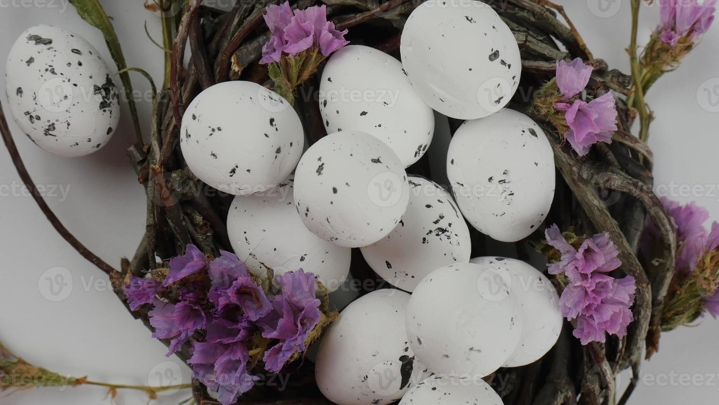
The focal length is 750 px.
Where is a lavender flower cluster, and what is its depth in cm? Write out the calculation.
Location: (592, 286)
Opposite edges: (555, 224), (611, 334)
Size in the image = sqrt((611 - 555)^2 + (334 - 224)^2) = 123 px
Real size ≈ 3.2 cm
Distance = focal length * real size / size in the image = 750 * 3.2 / 123 = 19.5 cm
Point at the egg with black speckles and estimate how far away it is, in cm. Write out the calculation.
Location: (502, 175)
Opposite edges: (491, 116), (514, 241)
Size in the image = sqrt((514 - 491)^2 + (241 - 116)^2) = 127 px
Real size ≈ 3.4 cm
Distance = focal length * real size / size in the image = 750 * 3.4 / 127 = 20.1 cm
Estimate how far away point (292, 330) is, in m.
0.188
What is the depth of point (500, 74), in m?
0.189
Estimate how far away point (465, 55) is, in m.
0.187
